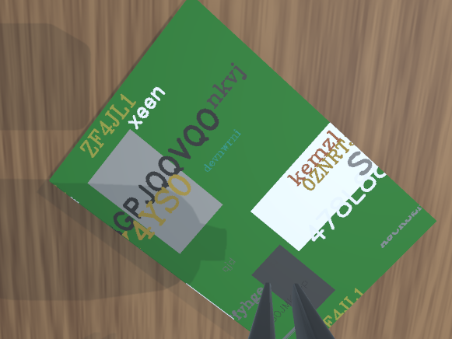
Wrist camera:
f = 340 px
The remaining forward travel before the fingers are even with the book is 71 mm.
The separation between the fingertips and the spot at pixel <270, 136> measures 94 mm.
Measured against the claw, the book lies left.
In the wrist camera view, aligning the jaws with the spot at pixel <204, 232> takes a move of 42 mm to the left and 3 mm up.
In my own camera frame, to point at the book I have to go up.
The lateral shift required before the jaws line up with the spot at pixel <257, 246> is 10 mm to the left.
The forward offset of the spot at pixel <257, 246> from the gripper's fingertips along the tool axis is 73 mm.
